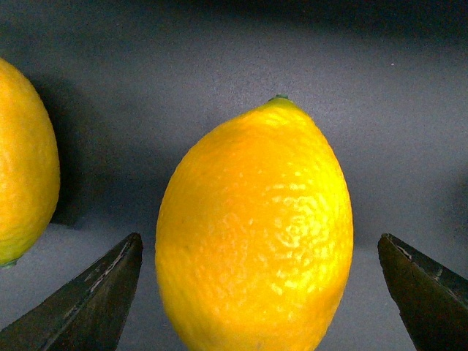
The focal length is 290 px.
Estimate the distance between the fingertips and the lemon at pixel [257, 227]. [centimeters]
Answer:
The gap is 3 centimeters.
